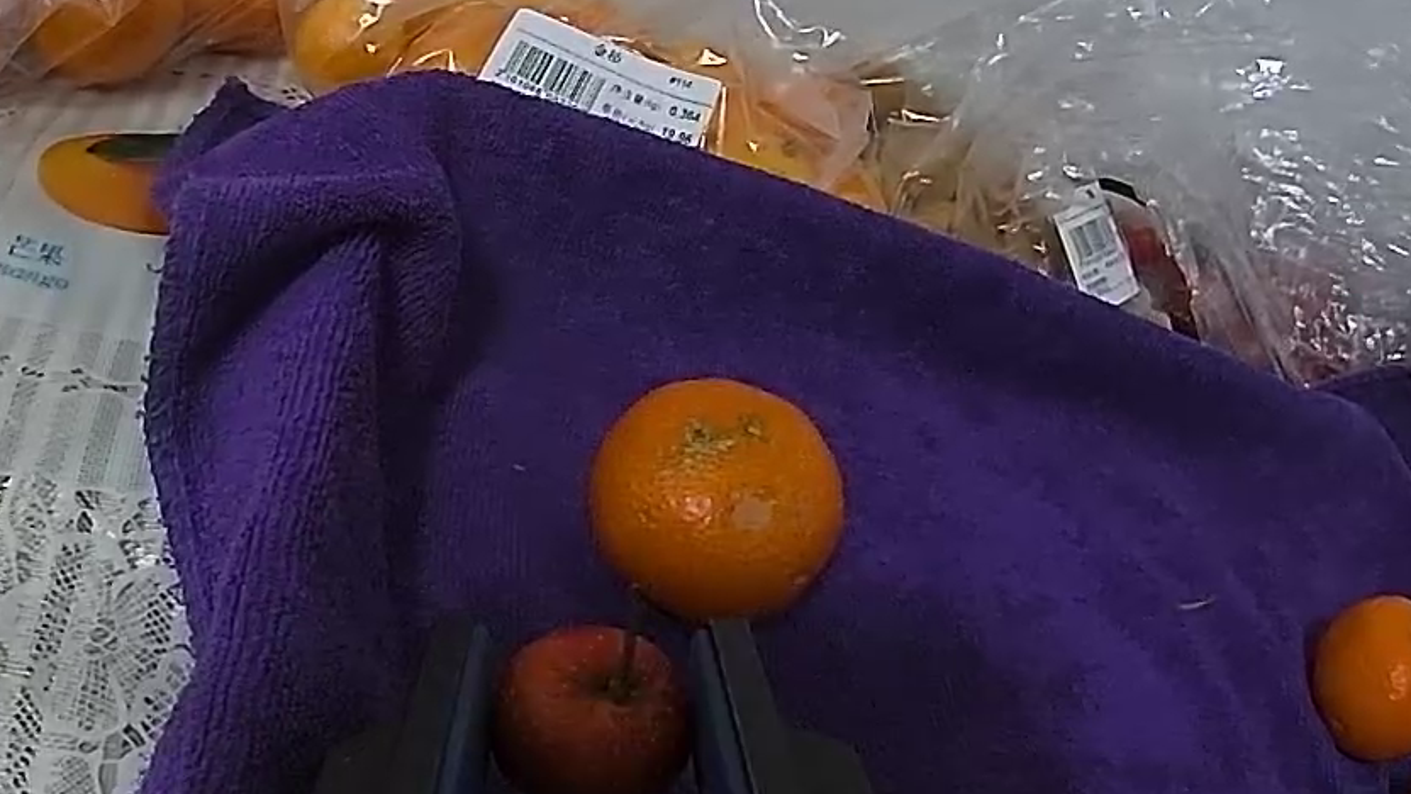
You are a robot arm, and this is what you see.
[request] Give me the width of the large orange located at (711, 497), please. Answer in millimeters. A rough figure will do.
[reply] 41 millimeters
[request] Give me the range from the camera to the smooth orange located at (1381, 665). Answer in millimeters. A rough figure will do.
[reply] 194 millimeters
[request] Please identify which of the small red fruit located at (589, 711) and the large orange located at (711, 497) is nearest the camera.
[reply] The small red fruit
